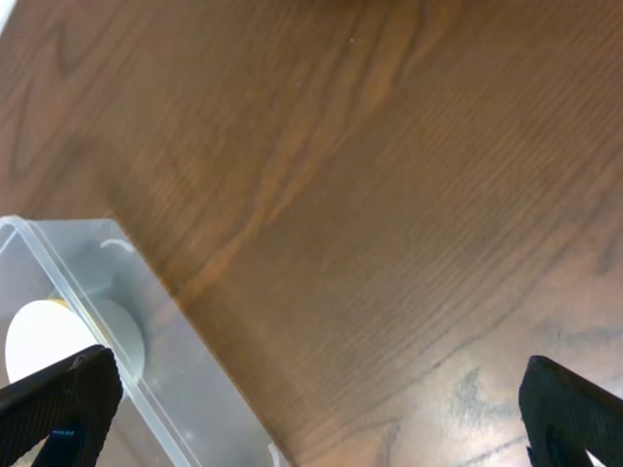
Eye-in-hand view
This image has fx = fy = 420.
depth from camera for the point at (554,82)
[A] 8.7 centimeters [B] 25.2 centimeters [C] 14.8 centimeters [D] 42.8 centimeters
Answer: [B] 25.2 centimeters
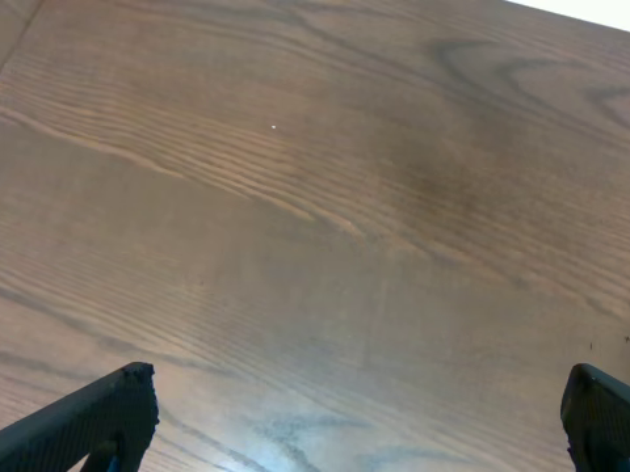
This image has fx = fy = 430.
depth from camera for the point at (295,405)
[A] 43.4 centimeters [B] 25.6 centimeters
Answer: [A] 43.4 centimeters
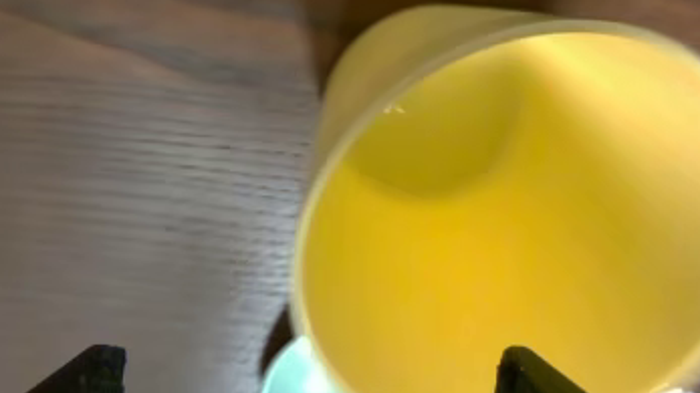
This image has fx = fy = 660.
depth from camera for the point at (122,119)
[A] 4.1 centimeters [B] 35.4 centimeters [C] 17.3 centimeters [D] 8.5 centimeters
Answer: [C] 17.3 centimeters
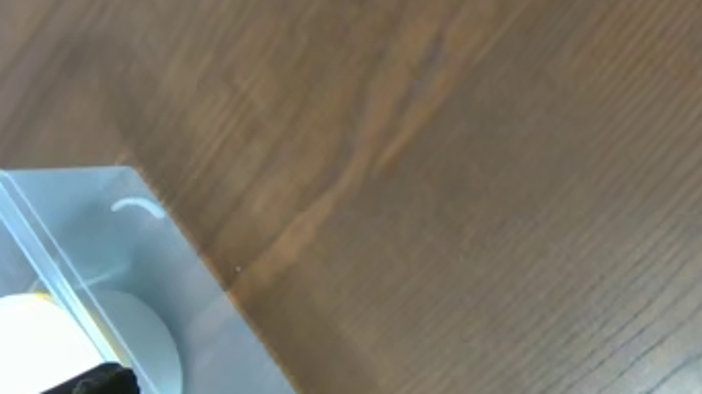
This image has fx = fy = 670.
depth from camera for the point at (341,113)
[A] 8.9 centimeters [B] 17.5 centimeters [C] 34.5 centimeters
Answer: [C] 34.5 centimeters
